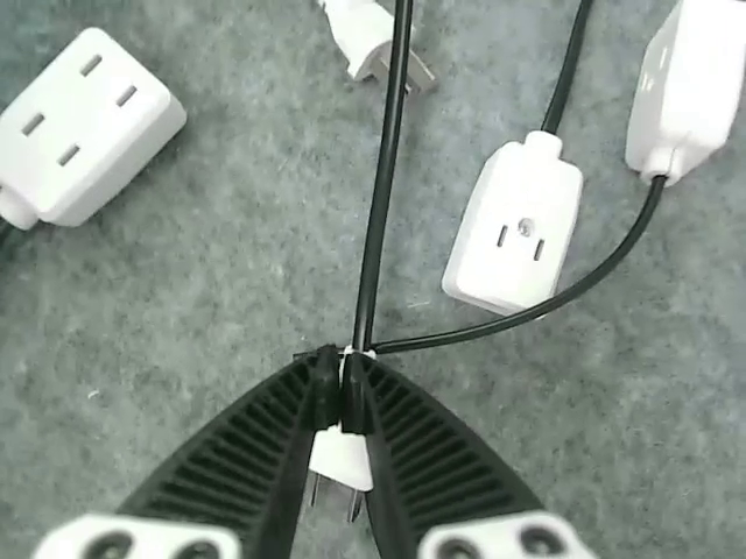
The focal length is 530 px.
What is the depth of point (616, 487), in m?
0.179
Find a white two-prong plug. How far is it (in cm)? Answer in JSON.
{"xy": [340, 458], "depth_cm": 13.7}
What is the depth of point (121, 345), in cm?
16.3
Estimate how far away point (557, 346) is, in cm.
17.7
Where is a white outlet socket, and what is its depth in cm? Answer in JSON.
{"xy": [513, 239], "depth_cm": 15.5}
